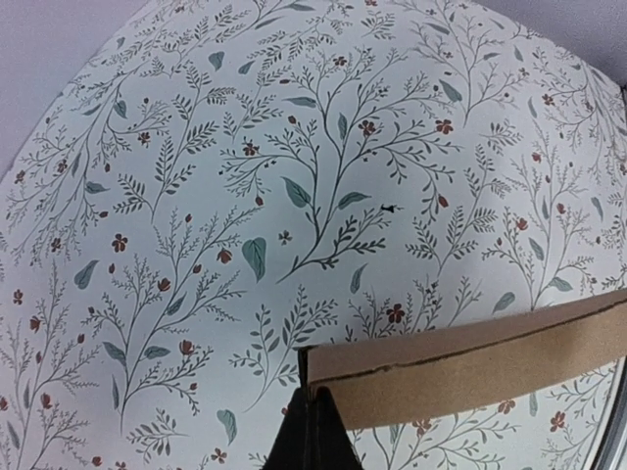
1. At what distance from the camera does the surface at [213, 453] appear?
Roughly 205 mm from the viewpoint.
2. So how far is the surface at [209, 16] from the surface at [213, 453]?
Around 468 mm.
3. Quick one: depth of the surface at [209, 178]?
About 276 mm.
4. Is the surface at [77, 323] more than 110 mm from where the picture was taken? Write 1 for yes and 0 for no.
1
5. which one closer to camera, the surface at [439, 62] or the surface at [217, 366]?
That would be the surface at [217, 366].
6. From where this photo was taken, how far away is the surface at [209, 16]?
Roughly 353 mm from the viewpoint.
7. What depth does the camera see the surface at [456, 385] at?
The surface at [456, 385] sits about 98 mm away.
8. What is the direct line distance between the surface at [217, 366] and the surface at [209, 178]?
Roughly 154 mm in a straight line.
